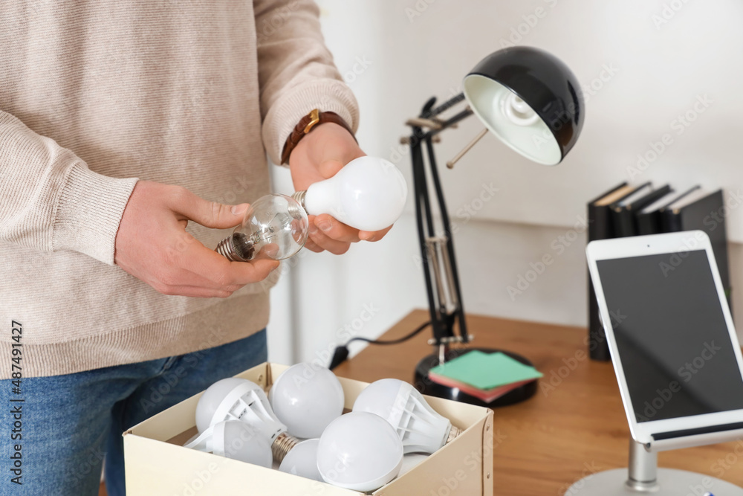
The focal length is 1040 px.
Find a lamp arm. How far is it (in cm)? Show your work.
Pixel: (449, 243)
Edge pixels: (429, 136), (466, 341)
Size in pixels = sqrt((466 - 429)**2 + (341 - 136)**2) = 208 px
Actual size ~ 27.0 cm
Depth = focal length * actual size / size in pixels = 1040 * 27.0 / 208 = 135.0 cm
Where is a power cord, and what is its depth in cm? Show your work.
Pixel: (344, 348)
Edge pixels: (330, 361), (430, 323)
Size in pixels = sqrt((430 - 330)**2 + (361 - 323)**2) = 107 px
Actual size ~ 14.4 cm
Depth = focal length * actual size / size in pixels = 1040 * 14.4 / 107 = 140.0 cm
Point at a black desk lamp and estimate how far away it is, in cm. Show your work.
Pixel: (528, 130)
Edge pixels: (421, 392), (525, 47)
Size in pixels = sqrt((525 - 421)**2 + (392 - 47)**2) = 360 px
Actual size ~ 40.0 cm
Depth = focal length * actual size / size in pixels = 1040 * 40.0 / 360 = 115.6 cm
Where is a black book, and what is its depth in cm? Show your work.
Pixel: (601, 233)
Edge pixels: (594, 359), (607, 191)
Size in pixels = sqrt((607 - 594)**2 + (359 - 191)**2) = 169 px
Actual size ~ 22.2 cm
Depth = focal length * actual size / size in pixels = 1040 * 22.2 / 169 = 136.6 cm
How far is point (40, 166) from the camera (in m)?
0.904
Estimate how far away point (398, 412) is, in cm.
88.7
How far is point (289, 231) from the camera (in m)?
0.905
